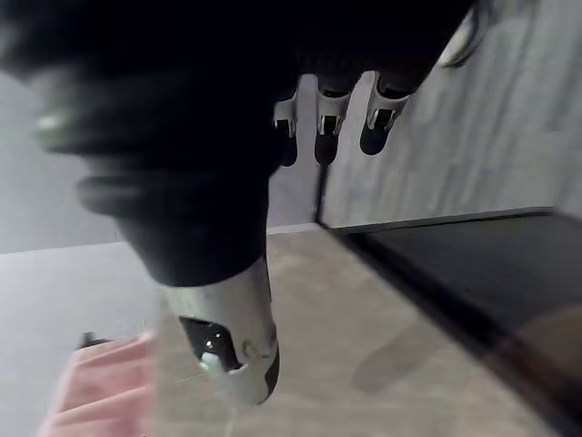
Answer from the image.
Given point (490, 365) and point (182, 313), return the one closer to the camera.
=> point (182, 313)
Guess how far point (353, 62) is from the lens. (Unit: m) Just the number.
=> 0.08
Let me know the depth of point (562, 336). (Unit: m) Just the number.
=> 0.20
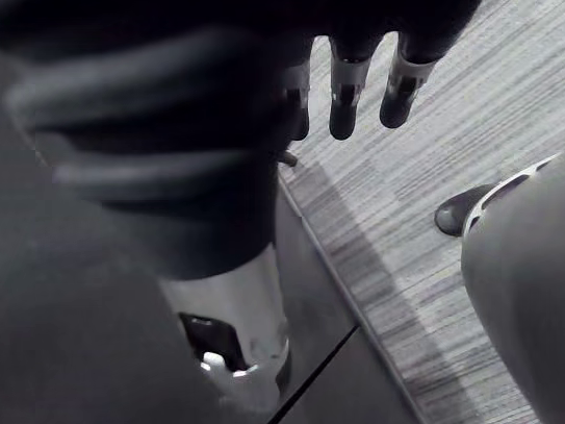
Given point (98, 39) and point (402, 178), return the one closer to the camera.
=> point (98, 39)
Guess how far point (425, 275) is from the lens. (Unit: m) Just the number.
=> 0.57
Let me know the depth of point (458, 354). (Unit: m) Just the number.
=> 0.54
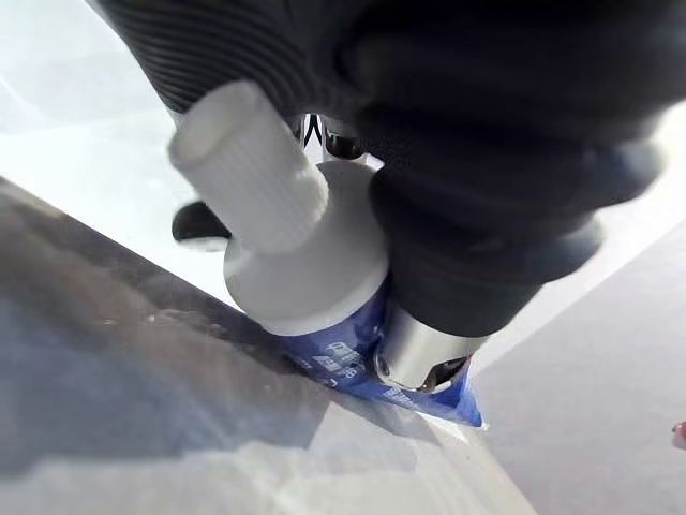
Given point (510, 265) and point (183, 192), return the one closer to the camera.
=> point (510, 265)
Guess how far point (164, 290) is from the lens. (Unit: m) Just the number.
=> 0.08
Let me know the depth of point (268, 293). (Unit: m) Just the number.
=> 0.08
